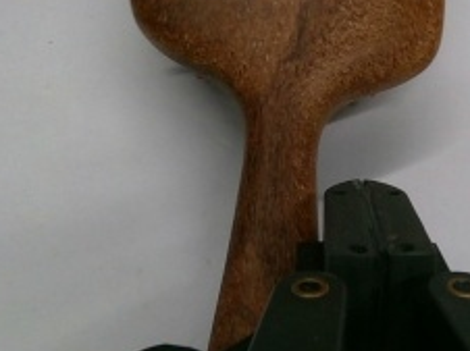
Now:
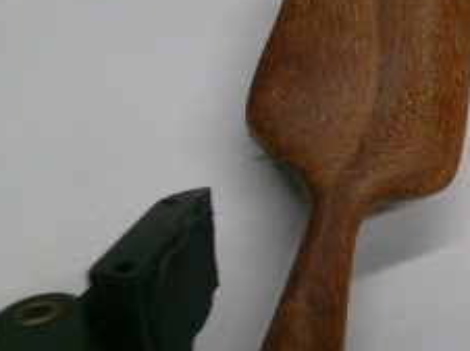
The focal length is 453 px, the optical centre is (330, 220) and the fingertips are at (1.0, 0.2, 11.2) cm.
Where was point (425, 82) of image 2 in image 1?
out of view
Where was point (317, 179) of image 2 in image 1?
[246, 84]
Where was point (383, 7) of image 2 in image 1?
out of view
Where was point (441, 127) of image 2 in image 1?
out of view
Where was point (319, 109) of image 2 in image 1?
out of view
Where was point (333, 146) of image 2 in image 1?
[261, 31]
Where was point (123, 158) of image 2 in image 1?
out of view
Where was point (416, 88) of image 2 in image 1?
out of view
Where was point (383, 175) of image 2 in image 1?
[339, 62]
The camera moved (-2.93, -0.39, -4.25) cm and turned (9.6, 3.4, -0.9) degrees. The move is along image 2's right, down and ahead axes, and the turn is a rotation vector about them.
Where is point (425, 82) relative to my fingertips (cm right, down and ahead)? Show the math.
Same point in image 1: out of view, so can't triangulate
Estimated depth ~ 16.9 cm
Right of the camera = (x - centre x) * depth / focal length = (425 - 330) * 16.9 / 453 = 3.5 cm
Down from the camera = (y - centre y) * depth / focal length = (82 - 220) * 16.9 / 453 = -5.1 cm
Offset = (right, down, depth) - fingertips = (3.5, -5.1, 16.9) - (1.0, 0.2, 11.2) = (2.5, -5.3, 5.7) cm
Is that point where the fingertips would close? no
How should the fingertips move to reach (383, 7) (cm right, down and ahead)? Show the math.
Same point in image 1: out of view, so can't triangulate
Estimated depth ~ 17.9 cm
Right of the camera = (x - centre x) * depth / focal length = (383 - 330) * 17.9 / 453 = 2.1 cm
Down from the camera = (y - centre y) * depth / focal length = (7 - 220) * 17.9 / 453 = -8.4 cm
Offset = (right, down, depth) - fingertips = (2.1, -8.4, 17.9) - (1.0, 0.2, 11.2) = (1.1, -8.6, 6.7) cm
Is that point where the fingertips would close? no
